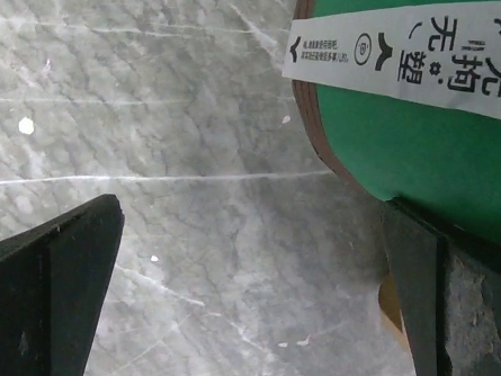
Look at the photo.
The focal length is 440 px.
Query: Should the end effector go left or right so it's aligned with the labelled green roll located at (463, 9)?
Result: right
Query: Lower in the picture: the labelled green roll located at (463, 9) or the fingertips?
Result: the fingertips
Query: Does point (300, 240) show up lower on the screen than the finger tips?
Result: yes
